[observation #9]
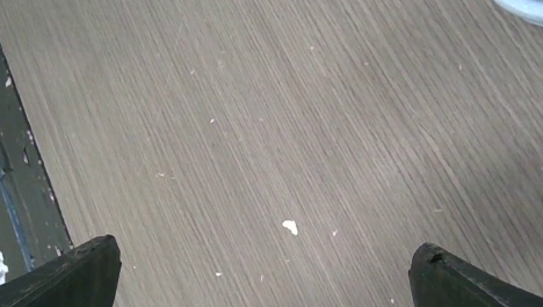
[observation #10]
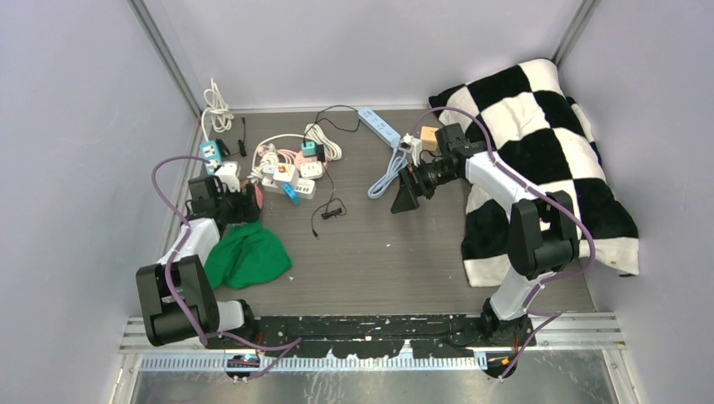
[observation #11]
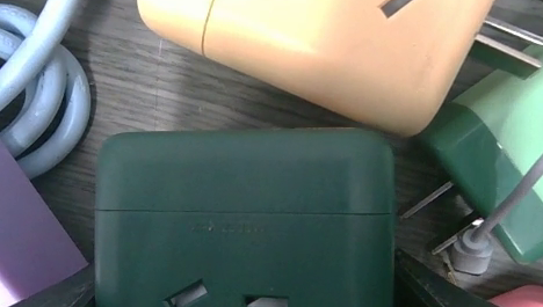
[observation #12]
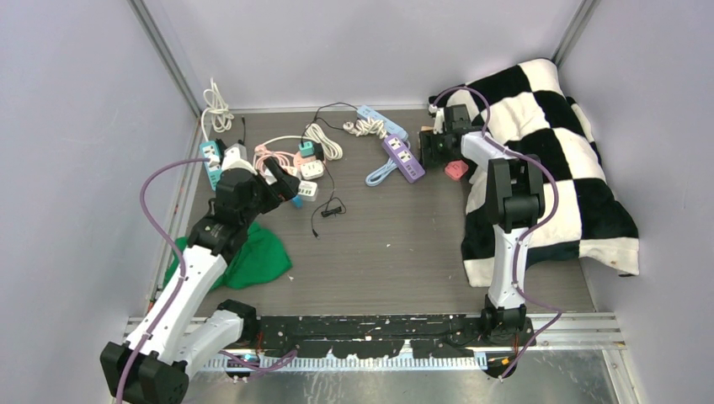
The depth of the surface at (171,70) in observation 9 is 33.0 centimeters.
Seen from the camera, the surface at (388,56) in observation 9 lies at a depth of 24.7 centimeters.
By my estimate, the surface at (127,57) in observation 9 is 35.4 centimeters from the camera.
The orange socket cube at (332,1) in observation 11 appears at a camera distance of 8.4 centimeters.
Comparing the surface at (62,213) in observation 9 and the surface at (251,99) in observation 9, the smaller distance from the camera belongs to the surface at (251,99) in observation 9.
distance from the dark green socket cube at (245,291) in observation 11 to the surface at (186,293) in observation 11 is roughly 1.1 centimeters
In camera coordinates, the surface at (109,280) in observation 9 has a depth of 14.2 centimeters.
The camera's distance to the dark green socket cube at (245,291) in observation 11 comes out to 8.4 centimeters.
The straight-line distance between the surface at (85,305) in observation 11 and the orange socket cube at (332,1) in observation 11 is 7.0 centimeters.
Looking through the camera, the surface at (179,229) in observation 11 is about 8.7 centimeters away.
